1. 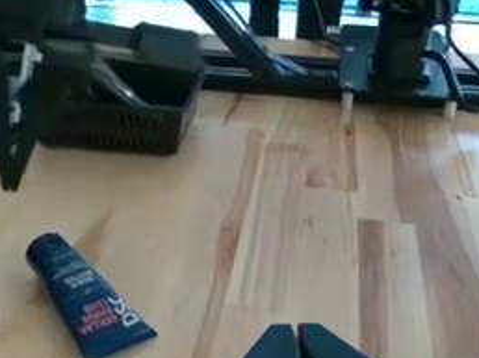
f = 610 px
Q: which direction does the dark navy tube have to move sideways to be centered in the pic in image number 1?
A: right
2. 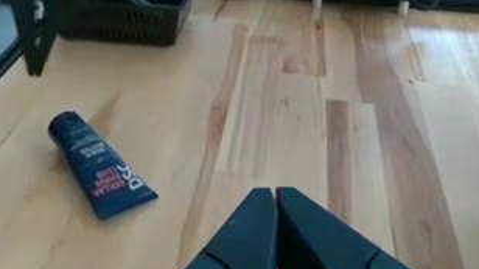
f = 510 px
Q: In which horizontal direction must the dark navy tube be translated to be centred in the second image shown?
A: right
